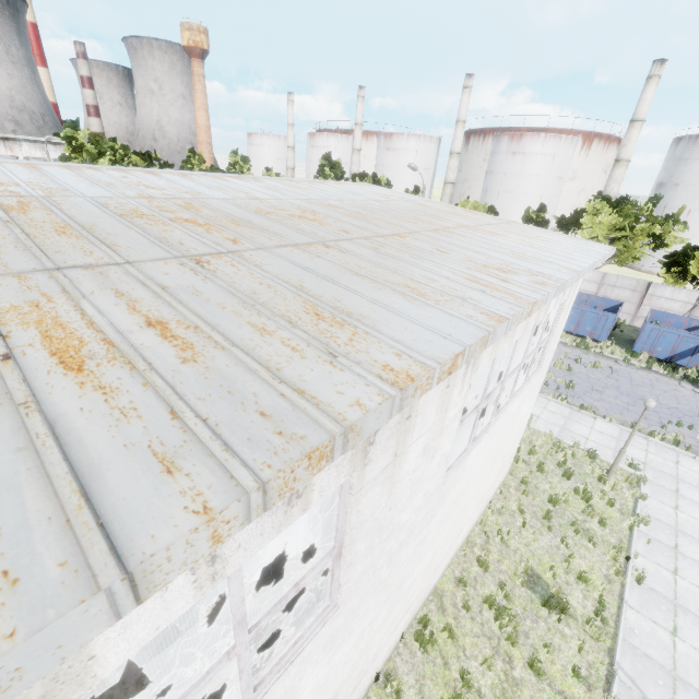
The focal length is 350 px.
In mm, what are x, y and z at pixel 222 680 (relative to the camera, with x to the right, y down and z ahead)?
(-2530, 6591, 6949)

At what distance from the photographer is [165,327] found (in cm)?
233

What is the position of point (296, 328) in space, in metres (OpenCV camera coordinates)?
(-0.40, -0.16, 2.61)

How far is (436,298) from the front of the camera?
3643 mm

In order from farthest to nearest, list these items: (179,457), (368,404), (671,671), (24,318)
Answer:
(671,671) → (24,318) → (368,404) → (179,457)

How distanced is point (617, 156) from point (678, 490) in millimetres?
55664

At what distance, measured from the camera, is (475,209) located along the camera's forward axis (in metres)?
36.8

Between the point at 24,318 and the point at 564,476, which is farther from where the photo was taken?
the point at 564,476

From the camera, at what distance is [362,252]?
4.72 m

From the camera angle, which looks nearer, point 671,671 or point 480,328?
point 480,328

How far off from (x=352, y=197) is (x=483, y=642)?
11.3m

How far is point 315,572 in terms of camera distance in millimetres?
3252

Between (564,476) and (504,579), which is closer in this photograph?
(504,579)

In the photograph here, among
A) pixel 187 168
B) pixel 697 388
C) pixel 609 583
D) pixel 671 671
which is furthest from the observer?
pixel 187 168

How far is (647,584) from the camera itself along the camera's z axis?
948cm

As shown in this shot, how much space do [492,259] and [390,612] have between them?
620 cm

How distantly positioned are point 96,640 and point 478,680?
896cm

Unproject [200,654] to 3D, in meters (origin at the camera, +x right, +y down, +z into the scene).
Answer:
(-3.11, 6.37, 7.29)

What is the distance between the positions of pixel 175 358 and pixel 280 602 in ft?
7.59

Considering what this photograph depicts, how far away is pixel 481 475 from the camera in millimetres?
8211

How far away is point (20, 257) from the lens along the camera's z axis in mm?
2898

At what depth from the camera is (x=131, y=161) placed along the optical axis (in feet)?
210

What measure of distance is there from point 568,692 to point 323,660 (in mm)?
6746
